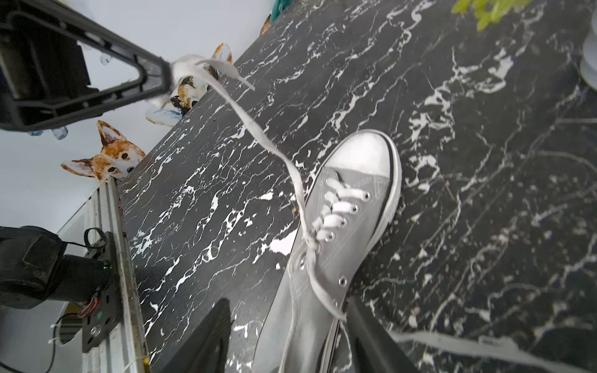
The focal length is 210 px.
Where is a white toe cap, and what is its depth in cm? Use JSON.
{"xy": [361, 153], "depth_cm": 21.5}
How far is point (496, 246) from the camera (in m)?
0.171
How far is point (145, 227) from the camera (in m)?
0.396
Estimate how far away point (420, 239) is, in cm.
19.6
